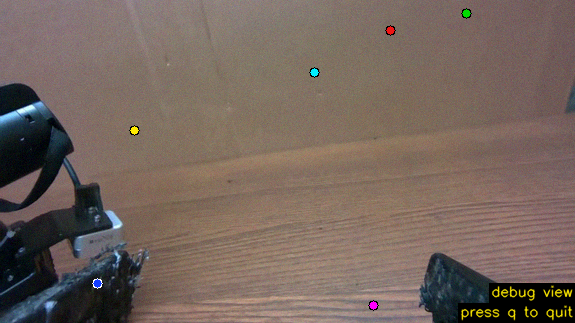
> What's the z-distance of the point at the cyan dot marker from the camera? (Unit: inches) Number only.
22.2
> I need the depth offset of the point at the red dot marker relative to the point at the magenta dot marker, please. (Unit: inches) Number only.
9.7
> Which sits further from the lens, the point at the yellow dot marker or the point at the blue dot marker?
point at the yellow dot marker
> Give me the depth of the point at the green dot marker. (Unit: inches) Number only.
19.5
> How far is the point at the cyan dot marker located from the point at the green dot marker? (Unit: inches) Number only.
10.9
